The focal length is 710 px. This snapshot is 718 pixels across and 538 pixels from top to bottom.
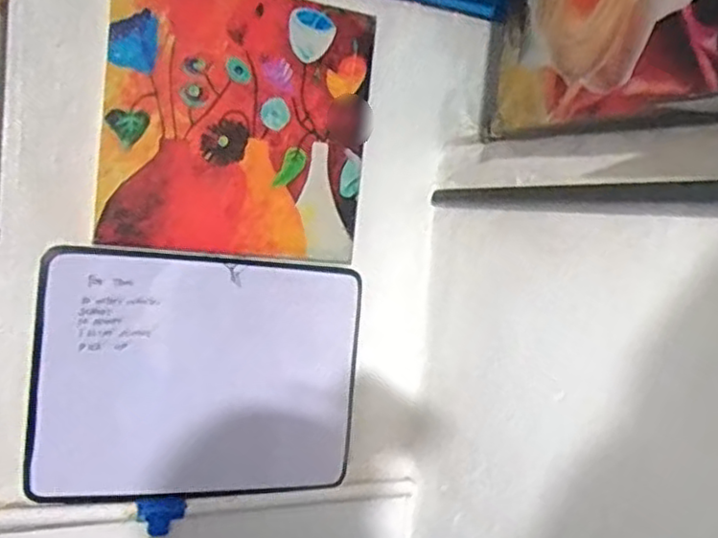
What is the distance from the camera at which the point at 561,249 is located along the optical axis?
30.68 inches

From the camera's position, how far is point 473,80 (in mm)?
984

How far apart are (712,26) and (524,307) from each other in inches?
15.12

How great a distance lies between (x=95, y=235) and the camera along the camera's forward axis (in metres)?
0.79

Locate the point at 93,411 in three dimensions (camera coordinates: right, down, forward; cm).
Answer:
(-31.3, 16.8, 83.3)

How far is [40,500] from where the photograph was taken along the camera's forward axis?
2.665ft

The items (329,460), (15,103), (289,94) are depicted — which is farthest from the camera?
(329,460)

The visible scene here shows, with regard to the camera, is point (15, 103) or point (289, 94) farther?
point (289, 94)

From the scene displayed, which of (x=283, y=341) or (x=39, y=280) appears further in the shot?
(x=283, y=341)

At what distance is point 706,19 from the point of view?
1.723ft

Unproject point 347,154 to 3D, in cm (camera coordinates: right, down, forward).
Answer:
(-1.5, -14.8, 91.3)

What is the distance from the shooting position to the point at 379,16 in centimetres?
91.1

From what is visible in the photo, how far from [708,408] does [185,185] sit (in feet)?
1.95

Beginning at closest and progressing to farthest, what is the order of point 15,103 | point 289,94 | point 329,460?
point 15,103 → point 289,94 → point 329,460

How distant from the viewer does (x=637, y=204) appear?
688 mm

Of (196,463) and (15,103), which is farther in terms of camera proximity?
(196,463)

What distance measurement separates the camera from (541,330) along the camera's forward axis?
2.601 ft

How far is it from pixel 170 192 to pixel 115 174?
0.220ft

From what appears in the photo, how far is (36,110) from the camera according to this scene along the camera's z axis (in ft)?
2.52

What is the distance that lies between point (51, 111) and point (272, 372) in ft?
1.34

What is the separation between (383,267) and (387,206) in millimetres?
85

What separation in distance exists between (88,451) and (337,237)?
39.9 centimetres

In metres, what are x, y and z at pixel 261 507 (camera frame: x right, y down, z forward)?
(-0.128, 0.312, 0.924)
